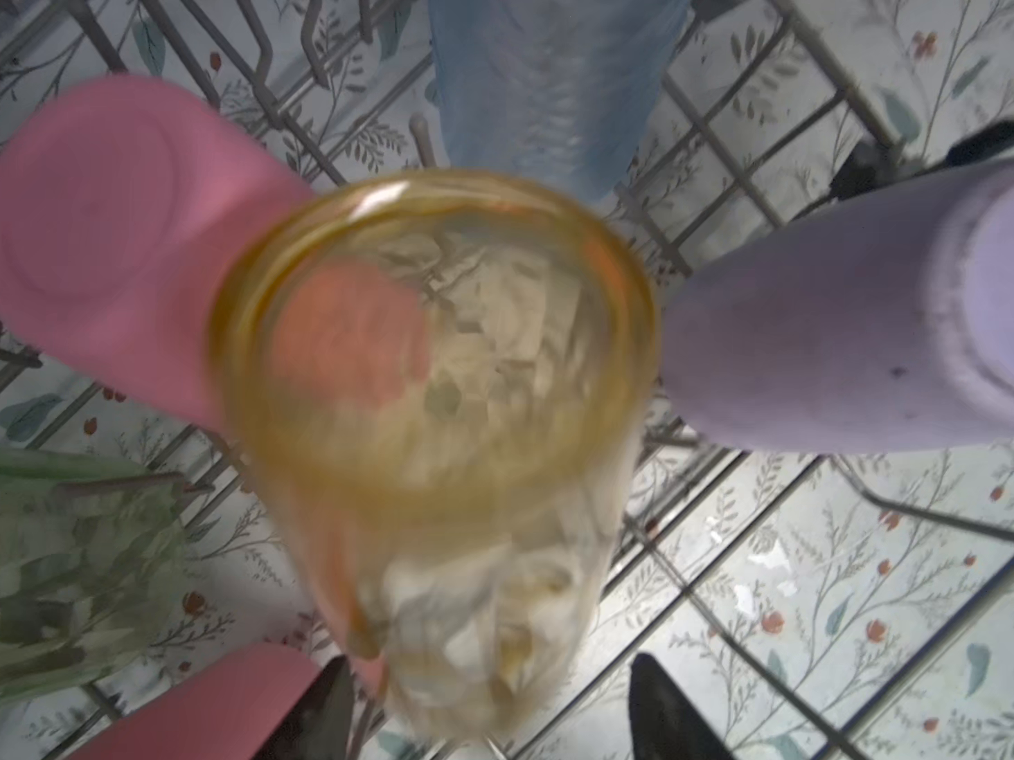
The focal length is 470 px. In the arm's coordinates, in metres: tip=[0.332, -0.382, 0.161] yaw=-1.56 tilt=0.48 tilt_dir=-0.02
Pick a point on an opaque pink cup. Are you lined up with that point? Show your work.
Opaque pink cup: pixel (136, 192)
Spot straight below the gripper: (479, 527)
Offset right in the image ≈ -0.070 m
Offset up in the image ≈ 0.093 m
Image right, in the arm's axes = (cos(yaw), sin(yaw)) = (cos(-1.56), sin(-1.56)) = (0.011, -1.000)
Image up, in the arm's axes = (-sin(yaw), cos(yaw)) = (1.000, 0.011)
Move = offset right × image right + offset up × image up = -0.070 × (0.011, -1.000) + 0.093 × (1.000, 0.011) = (0.092, 0.071) m
New position = tip + move = (0.332, -0.382) + (0.092, 0.071) = (0.424, -0.311) m
Distance to move = √(0.092² + 0.071²) = 0.116 m
Lined up (within 0.02 m)? 0.116 ≥ 0.02, so no
